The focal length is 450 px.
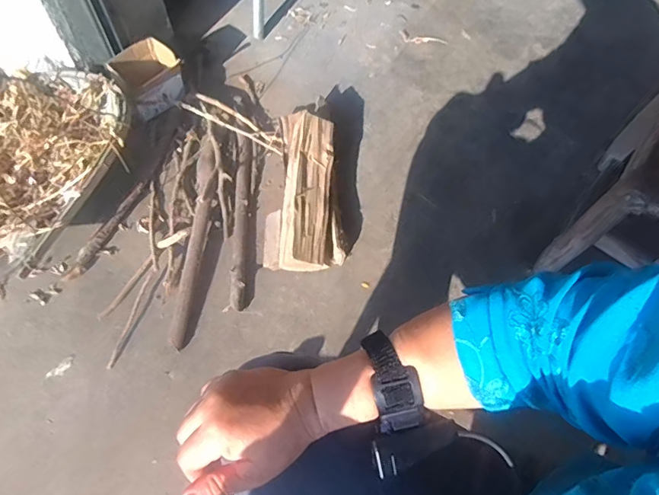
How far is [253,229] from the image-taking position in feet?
3.11

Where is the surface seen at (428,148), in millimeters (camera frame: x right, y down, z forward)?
(241, -241, 1089)

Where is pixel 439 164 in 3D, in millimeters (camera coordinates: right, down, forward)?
(264, -200, 1071)

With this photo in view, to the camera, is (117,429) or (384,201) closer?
(117,429)

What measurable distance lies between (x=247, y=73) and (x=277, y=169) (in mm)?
341

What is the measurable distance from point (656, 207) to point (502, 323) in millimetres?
499

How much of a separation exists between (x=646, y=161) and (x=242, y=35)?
105.6cm

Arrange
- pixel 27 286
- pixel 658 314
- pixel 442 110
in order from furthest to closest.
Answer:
pixel 442 110, pixel 27 286, pixel 658 314

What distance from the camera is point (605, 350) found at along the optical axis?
10.00 inches

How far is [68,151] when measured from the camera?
93.0 centimetres

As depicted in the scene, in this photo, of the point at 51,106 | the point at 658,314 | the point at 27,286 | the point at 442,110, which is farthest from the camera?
the point at 442,110

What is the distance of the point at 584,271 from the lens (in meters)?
0.31

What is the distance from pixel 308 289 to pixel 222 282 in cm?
17.3

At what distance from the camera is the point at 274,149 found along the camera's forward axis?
3.488 feet

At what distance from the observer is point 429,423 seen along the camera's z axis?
35.1 cm

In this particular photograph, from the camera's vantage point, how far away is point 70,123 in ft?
3.21

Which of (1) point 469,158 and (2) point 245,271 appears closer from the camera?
(2) point 245,271

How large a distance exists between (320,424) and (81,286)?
2.418ft

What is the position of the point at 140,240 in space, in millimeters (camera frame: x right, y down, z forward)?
(-400, -15, 943)

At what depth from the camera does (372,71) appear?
1231 millimetres

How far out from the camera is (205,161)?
3.277 ft

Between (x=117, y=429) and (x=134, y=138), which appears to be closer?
(x=117, y=429)

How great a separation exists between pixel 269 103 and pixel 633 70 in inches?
41.85
